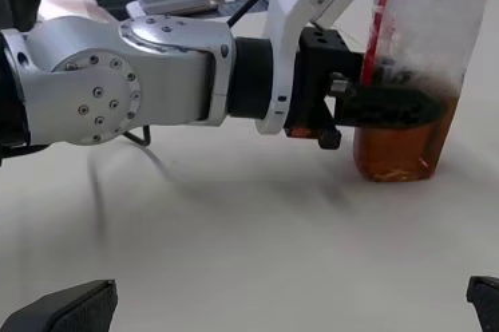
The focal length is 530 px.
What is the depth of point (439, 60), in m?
0.32
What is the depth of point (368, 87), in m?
0.32
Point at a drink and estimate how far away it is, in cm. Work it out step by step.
Position in the image: (388, 155)
Edges: (357, 167), (447, 133)
Size in the image = √((447 - 357)² + (167 - 133)²) = 96 px
True size ≈ 6.3 cm
Depth = focal length · true size / size in the image = 530 · 6.3 / 96 = 34.8 cm
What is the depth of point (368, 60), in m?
0.32
